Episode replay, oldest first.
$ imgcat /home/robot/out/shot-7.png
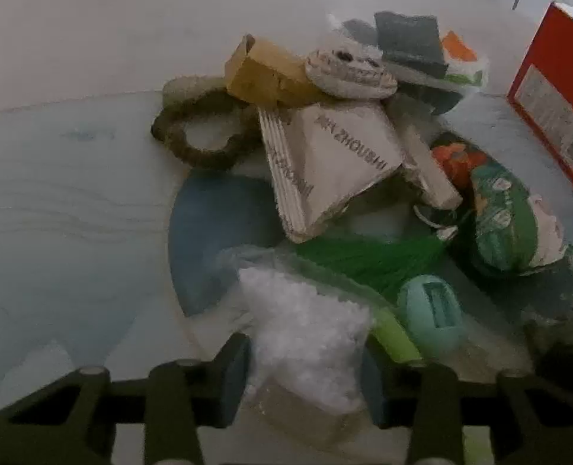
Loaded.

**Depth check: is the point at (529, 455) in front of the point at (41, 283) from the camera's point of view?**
Yes

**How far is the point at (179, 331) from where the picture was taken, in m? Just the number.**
0.190

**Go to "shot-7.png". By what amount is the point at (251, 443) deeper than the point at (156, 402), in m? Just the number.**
0.082

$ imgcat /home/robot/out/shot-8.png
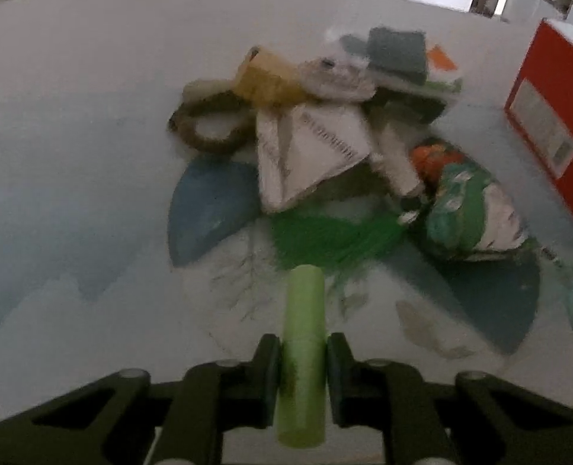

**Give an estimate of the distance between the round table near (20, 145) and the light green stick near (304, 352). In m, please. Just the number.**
0.280

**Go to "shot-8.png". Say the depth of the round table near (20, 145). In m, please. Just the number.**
0.293

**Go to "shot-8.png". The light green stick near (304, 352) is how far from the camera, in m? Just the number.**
0.133

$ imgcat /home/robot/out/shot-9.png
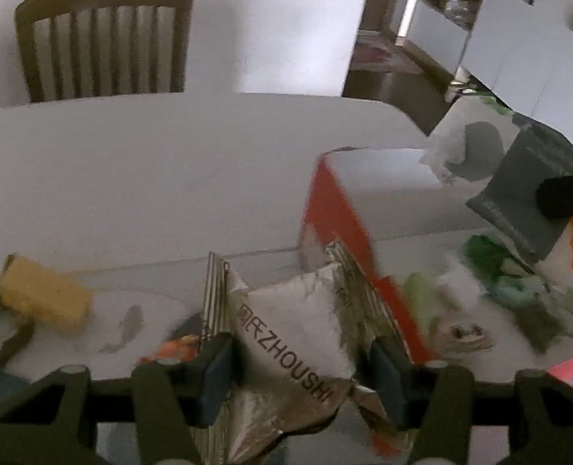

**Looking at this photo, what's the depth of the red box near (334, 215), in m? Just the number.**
0.318

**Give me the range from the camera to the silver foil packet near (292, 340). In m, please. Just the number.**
0.130

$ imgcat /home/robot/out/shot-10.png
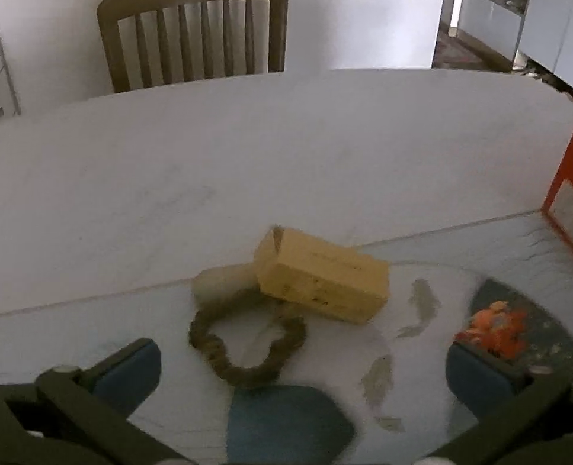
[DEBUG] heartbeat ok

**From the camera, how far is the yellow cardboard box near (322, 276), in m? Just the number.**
0.247

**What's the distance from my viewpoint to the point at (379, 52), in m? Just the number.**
1.208

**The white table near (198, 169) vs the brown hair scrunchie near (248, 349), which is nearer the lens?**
brown hair scrunchie

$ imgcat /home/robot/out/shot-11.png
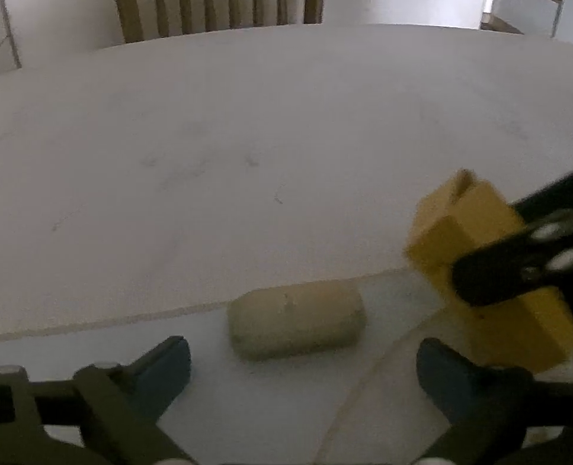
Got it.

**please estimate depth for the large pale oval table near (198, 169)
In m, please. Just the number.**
0.242

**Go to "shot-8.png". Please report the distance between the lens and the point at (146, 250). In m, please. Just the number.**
0.247

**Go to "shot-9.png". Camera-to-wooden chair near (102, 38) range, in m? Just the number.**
0.952

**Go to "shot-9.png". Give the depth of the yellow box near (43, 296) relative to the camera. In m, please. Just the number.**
0.287

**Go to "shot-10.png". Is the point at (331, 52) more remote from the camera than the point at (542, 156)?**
Yes

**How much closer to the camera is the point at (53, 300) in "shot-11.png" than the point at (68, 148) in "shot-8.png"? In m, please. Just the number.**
0.115

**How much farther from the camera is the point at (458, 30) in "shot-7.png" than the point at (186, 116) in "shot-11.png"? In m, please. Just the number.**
0.160

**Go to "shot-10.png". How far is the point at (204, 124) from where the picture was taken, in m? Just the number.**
0.432

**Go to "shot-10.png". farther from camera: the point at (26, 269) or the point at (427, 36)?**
point at (427, 36)

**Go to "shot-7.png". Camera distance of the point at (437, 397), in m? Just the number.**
0.084

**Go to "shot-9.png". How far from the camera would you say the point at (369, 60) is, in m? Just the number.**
2.420

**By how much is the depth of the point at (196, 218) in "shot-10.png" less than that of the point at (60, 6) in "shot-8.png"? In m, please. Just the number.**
0.127

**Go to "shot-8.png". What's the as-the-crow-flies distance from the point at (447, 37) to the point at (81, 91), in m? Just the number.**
0.412

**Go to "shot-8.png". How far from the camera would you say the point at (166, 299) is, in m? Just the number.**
0.229

